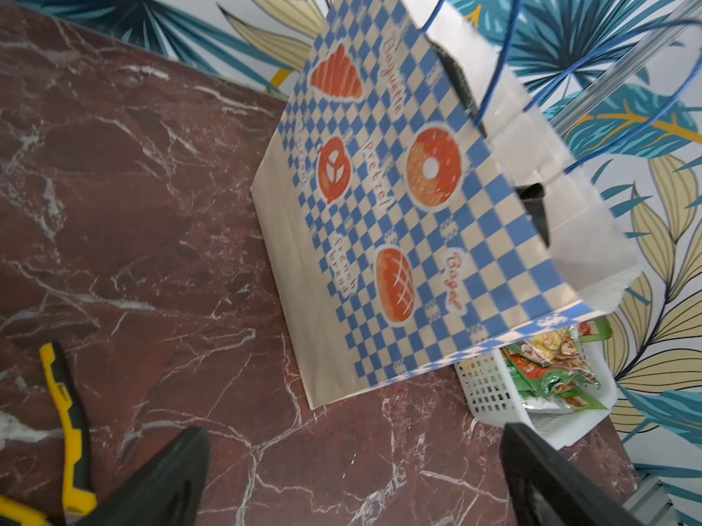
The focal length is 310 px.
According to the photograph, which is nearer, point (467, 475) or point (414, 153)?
point (414, 153)

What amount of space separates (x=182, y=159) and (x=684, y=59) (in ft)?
3.086

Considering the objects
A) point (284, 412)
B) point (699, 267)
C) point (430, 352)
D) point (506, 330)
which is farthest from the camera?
point (699, 267)

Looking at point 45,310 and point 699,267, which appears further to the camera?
point 699,267

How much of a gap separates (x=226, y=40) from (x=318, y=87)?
1.025 ft

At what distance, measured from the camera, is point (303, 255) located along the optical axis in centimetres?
32.3

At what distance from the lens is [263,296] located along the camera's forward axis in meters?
0.365

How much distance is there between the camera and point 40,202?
0.295 m

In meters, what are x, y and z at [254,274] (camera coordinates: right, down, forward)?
(-0.115, 0.013, 0.372)

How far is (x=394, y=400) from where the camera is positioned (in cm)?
39.0

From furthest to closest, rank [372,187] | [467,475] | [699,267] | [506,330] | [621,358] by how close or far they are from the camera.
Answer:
1. [621,358]
2. [699,267]
3. [467,475]
4. [372,187]
5. [506,330]

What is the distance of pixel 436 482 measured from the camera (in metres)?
0.368

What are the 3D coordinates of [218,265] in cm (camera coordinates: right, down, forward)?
(-15.1, 0.3, 35.4)

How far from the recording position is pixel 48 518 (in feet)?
0.683

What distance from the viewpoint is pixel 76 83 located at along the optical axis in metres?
0.368

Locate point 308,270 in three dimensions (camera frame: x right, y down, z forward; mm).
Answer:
(-43, 7, 315)

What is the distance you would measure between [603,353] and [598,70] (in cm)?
60.1

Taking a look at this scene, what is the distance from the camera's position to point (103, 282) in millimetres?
291

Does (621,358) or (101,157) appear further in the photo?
(621,358)

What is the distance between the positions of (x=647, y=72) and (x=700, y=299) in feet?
1.498

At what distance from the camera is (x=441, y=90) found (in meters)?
0.182

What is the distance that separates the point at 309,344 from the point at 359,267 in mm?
118

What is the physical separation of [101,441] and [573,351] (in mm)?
608
